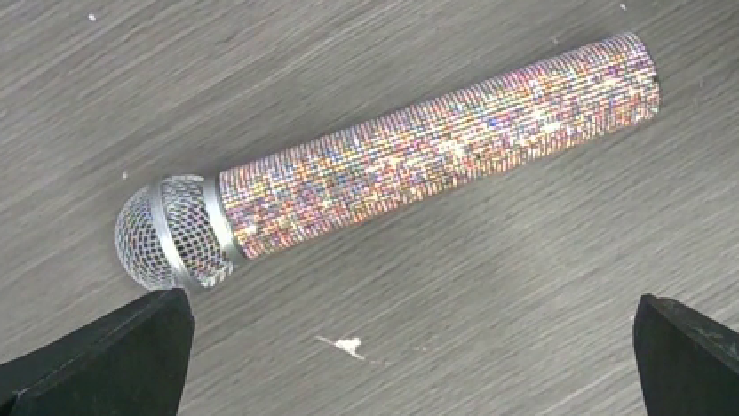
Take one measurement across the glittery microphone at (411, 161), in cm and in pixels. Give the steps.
Actual span ≈ 22.6 cm
Edge pixels: (120, 254), (657, 84)
Span in pixels = √((657 − 120)² + (254 − 84)²) = 563 px
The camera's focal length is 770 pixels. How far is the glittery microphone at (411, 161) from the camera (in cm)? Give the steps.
Depth = focal length × actual span / span in pixels = 770 × 22.6 / 563 = 30.9 cm
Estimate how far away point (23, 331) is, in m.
0.349
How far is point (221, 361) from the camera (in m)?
0.350
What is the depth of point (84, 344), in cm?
11.1
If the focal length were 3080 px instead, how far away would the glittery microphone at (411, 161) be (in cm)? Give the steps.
Depth = focal length × actual span / span in pixels = 3080 × 22.6 / 563 = 123.6 cm
